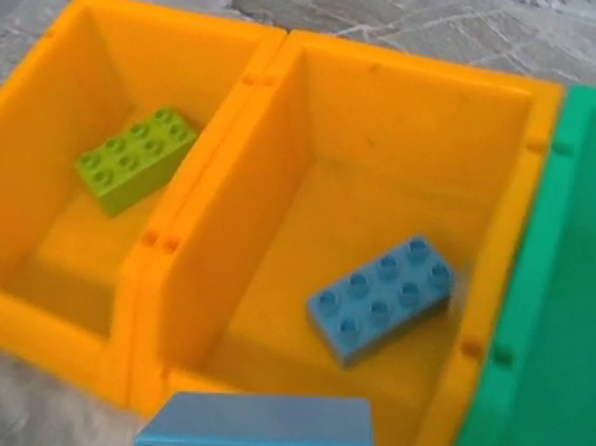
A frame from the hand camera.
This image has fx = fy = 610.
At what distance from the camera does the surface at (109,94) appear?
34.9 cm

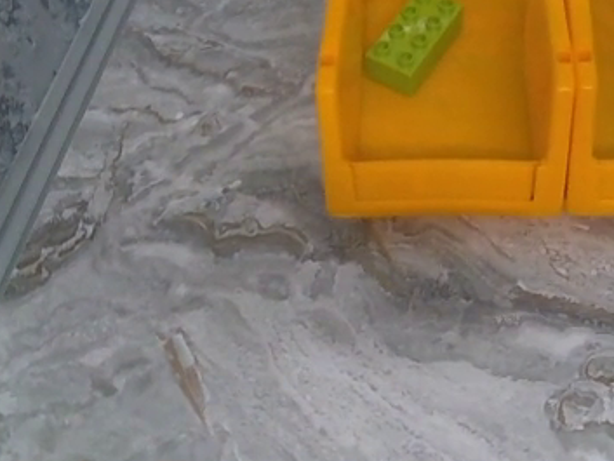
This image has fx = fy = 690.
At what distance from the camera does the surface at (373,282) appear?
36.2 cm

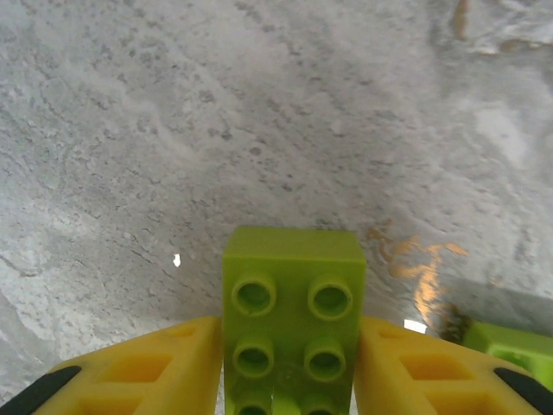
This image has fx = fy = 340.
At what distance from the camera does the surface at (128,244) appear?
9.4 cm

